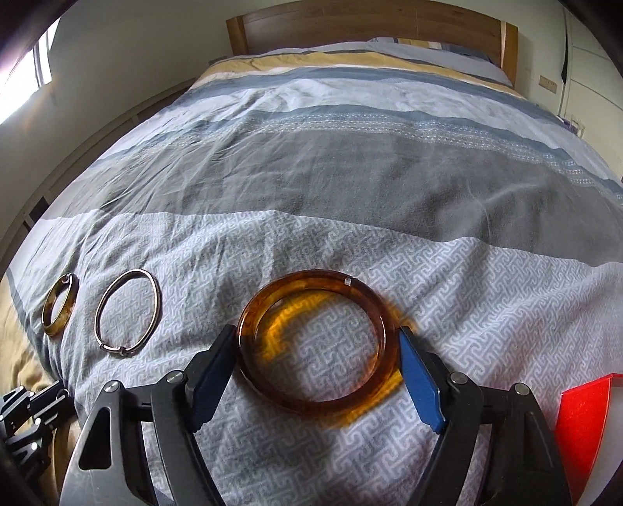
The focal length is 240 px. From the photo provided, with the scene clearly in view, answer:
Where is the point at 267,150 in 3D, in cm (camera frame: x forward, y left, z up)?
(22.3, 5.0, 11.9)

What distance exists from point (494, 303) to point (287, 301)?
113 millimetres

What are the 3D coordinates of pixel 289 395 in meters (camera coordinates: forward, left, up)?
(0.094, 0.012, -0.057)

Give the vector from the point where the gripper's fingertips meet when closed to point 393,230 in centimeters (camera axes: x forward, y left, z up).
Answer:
(1.1, -4.6, 5.8)

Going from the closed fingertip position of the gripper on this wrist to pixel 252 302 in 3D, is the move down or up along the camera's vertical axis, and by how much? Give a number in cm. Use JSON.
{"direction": "up", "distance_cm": 1.8}

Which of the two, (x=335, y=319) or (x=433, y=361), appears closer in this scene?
(x=433, y=361)

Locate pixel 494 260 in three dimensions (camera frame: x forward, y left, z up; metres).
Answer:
(0.118, -0.109, 0.003)

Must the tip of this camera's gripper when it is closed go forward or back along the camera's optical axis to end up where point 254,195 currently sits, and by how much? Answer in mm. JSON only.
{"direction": "forward", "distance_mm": 44}

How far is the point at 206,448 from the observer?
7.5 cm

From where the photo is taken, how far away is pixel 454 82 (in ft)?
1.693

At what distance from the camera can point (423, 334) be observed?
102 mm

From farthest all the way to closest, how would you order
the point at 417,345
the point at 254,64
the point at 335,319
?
the point at 254,64, the point at 335,319, the point at 417,345

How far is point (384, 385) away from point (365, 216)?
10.1 cm

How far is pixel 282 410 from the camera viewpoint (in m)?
0.089

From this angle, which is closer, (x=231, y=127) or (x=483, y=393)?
(x=483, y=393)

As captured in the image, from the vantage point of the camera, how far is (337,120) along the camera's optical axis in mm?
263

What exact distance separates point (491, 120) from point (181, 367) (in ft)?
1.664

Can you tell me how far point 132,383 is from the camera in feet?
0.302

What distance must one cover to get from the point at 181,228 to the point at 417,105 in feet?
1.269

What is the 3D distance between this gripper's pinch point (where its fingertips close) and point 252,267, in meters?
0.052

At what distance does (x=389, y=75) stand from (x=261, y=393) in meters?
0.789

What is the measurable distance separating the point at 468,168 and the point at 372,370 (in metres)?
0.195

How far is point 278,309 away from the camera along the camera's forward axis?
11.7 cm

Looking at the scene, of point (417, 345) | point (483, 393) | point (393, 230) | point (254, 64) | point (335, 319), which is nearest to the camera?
point (483, 393)

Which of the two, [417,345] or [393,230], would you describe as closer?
[417,345]

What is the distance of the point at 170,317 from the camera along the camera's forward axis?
0.120 metres

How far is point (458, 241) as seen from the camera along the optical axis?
128 millimetres
